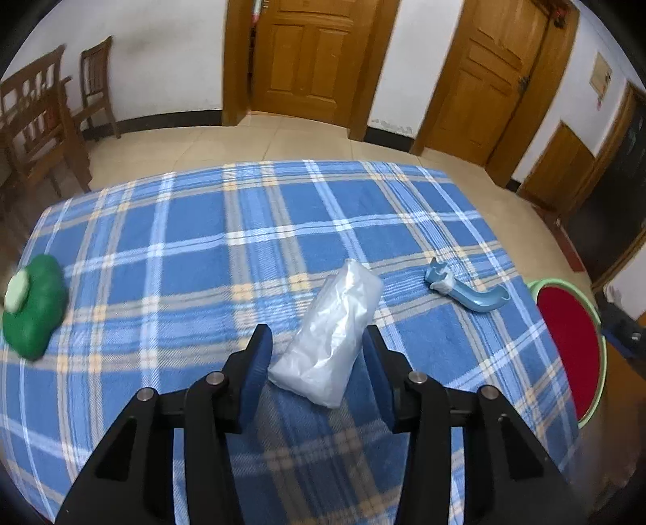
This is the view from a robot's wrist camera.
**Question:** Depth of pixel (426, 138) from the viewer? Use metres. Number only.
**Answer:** 1.481

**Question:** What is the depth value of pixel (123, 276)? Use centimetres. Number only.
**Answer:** 14.4

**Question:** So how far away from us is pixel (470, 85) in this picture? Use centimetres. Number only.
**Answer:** 122.5

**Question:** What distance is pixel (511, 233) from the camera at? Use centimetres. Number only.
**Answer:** 127.7

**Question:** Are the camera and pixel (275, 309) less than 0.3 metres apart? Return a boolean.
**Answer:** True

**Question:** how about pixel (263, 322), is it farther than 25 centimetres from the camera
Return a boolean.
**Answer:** False

